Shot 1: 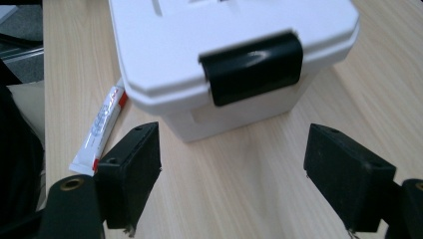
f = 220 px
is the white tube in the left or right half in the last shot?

Left

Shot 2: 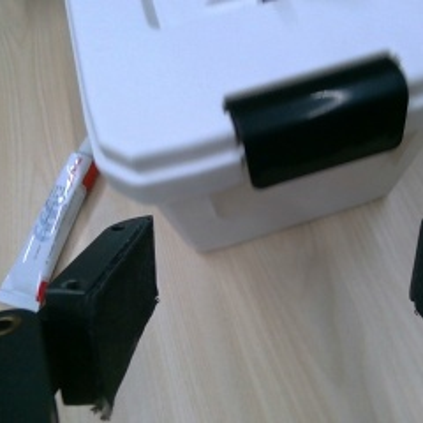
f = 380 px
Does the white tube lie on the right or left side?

Left

